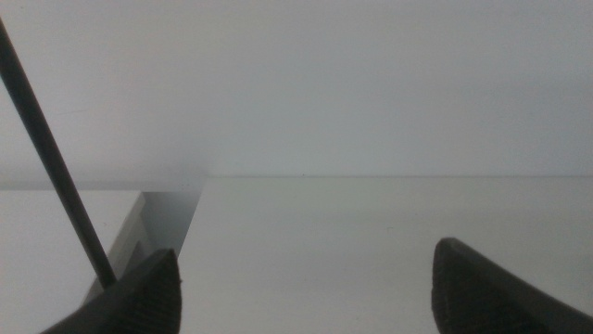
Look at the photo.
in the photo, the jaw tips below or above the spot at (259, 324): above
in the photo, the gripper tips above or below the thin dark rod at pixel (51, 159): below
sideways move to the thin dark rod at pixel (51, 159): 19.4 centimeters left
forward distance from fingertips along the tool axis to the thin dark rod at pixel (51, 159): 20.9 centimeters
